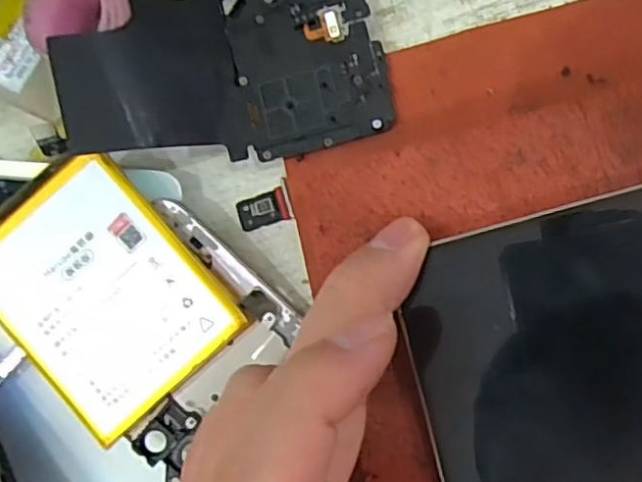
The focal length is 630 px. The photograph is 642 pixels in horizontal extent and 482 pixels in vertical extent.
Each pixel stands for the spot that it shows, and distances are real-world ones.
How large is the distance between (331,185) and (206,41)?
7.2cm

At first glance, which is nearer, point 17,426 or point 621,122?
point 621,122

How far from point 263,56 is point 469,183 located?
8.7cm

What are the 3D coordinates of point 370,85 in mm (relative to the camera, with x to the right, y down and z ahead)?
(17, -50, 205)

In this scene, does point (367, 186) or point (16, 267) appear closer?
point (367, 186)

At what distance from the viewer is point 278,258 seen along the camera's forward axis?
0.219 m

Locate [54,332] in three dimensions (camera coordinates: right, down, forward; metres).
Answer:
(-0.081, 0.029, 0.220)

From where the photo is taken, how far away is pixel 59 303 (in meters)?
0.219

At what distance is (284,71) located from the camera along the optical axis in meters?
0.212

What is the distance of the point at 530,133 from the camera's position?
0.162 meters

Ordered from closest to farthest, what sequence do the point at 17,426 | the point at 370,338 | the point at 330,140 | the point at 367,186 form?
the point at 370,338 < the point at 367,186 < the point at 330,140 < the point at 17,426

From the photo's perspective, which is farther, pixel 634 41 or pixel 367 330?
pixel 634 41

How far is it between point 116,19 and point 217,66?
0.031m

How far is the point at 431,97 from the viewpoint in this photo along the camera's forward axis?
0.657ft

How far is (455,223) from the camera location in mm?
168

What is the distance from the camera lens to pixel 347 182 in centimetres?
17.8

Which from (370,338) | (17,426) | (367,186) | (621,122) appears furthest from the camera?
(17,426)

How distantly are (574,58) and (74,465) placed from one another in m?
0.211

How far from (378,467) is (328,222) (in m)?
0.069

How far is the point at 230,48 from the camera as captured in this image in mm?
219

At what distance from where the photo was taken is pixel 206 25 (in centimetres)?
21.8

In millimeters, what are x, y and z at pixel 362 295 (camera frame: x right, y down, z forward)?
(11, 13, 151)
